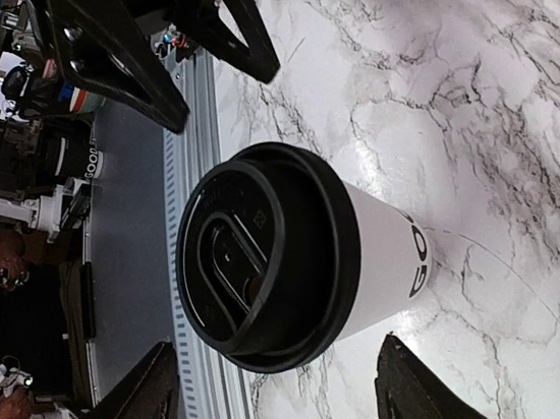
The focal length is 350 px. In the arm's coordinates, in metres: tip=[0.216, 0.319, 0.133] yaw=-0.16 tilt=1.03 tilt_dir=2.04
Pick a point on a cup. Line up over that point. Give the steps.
Cup: at (294, 260)
Going straight down, the gripper lands at: (303, 354)
Error right in the picture ≈ 0.007 m (measured parallel to the ground, though from here the point appears left of the landing spot)
Error up in the picture ≈ 0.030 m
Picture right, in the arm's axes = (cos(yaw), sin(yaw)) = (cos(-0.16), sin(-0.16)) = (0.987, -0.159)
Picture up, in the arm's axes = (-sin(yaw), cos(yaw)) = (0.159, 0.987)
Move = error right × picture right + error up × picture up = 0.007 × (0.987, -0.159) + 0.030 × (0.159, 0.987) = (0.012, 0.028) m
New position = tip + move = (0.216, 0.319) + (0.012, 0.028) = (0.228, 0.347) m
Length of the move = √(0.012² + 0.028²) = 0.030 m
Lined up before moving (within 0.02 m)? 0.030 ≥ 0.02, so no
